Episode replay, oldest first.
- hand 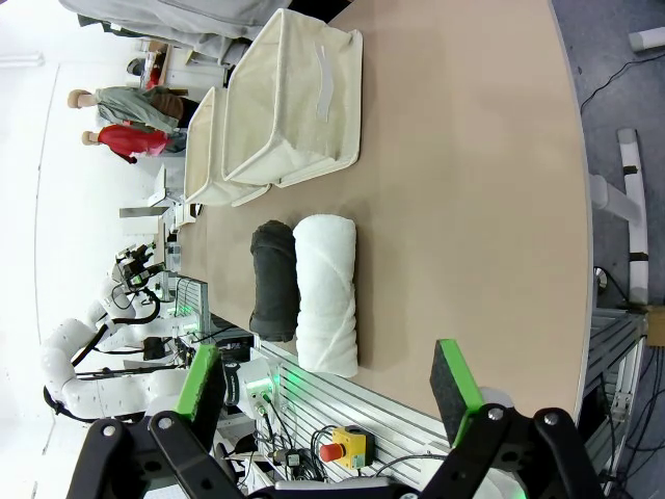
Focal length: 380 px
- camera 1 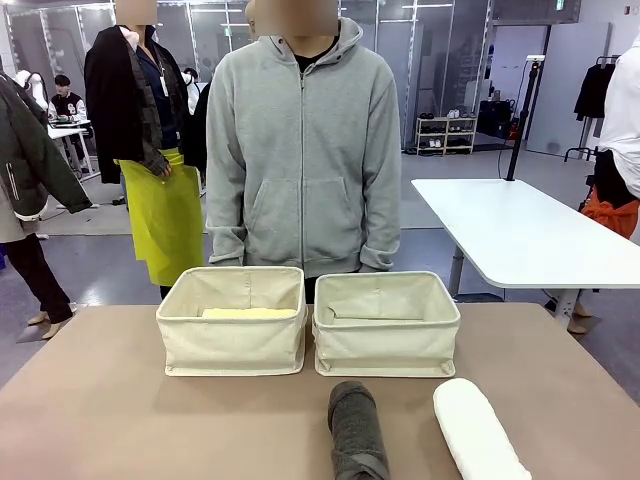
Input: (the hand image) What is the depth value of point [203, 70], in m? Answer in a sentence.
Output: Point [203, 70] sits 4.37 meters from the camera.
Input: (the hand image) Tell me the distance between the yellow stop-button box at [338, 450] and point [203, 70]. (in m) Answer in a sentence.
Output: Point [203, 70] lies at a distance from the yellow stop-button box at [338, 450] of about 4.99 meters.
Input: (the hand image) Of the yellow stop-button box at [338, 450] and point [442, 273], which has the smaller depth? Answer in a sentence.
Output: Looking at the yellow stop-button box at [338, 450] and point [442, 273], the camera sits closer to point [442, 273].
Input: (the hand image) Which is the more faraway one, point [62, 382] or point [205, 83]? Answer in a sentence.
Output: Of the pair point [62, 382] and point [205, 83], the one farther out is point [205, 83].
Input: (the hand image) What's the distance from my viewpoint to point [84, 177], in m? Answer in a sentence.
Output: The camera's distance to point [84, 177] comes out to 4.12 meters.
